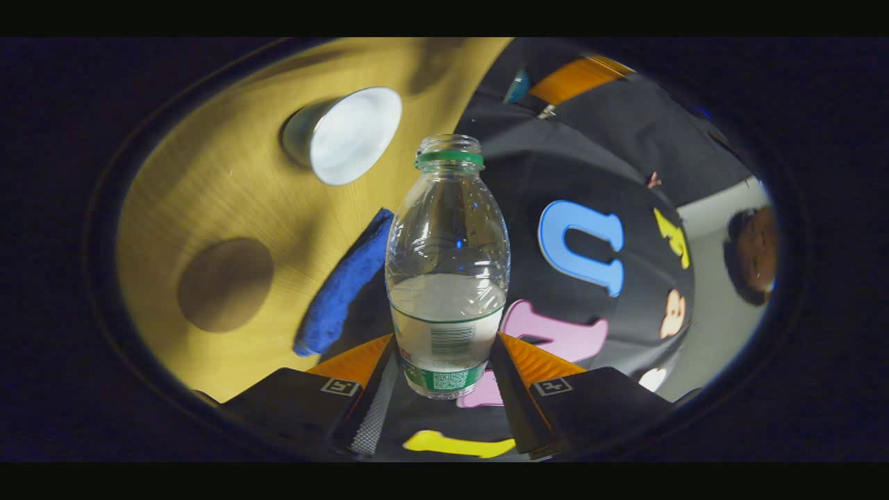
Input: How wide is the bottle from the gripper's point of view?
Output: Just about 6.2 cm.
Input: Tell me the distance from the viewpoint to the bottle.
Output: 9.0 cm or so.
